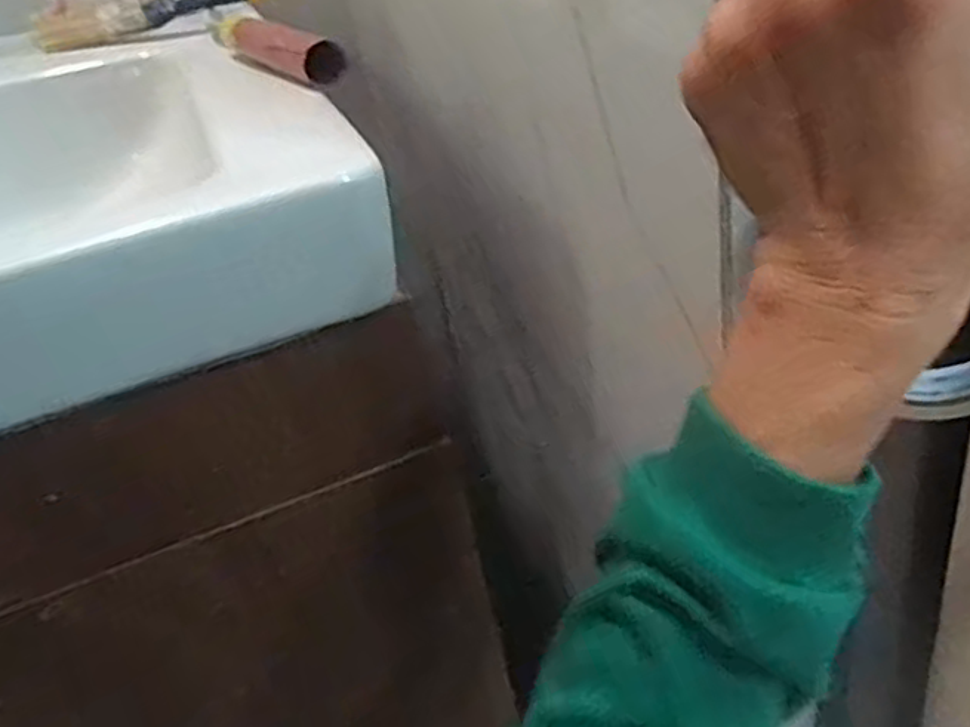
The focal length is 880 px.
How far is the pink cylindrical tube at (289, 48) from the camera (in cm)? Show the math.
Endpoints: (216, 27), (346, 72)
True size ≈ 7.7 cm
Size in pixels = √((346 − 216)² + (72 − 27)²) = 138 px
Depth = focal length × true size / size in pixels = 880 × 7.7 / 138 = 49.1 cm
